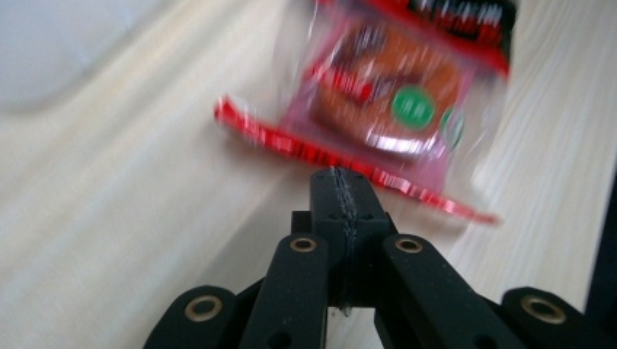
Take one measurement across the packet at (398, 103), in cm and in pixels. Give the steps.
True span ≈ 12.3 cm
Opposite edges: (249, 92), (499, 112)
Span in pixels = sqrt((499 - 249)^2 + (112 - 92)^2) = 251 px
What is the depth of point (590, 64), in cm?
17.6
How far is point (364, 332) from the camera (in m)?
0.114
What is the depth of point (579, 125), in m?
0.160
